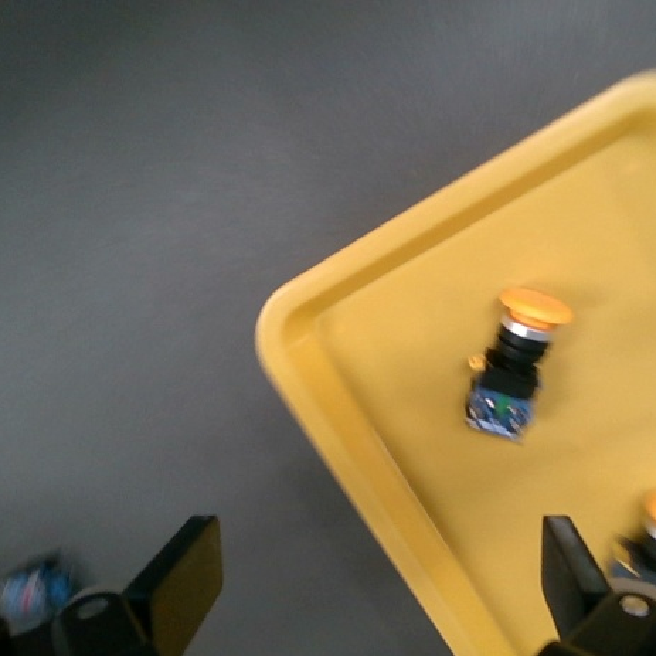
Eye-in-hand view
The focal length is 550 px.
[request] How far is the orange-yellow button at pixel (539, 310) from where the picture was taken?
[reply] approx. 11 in
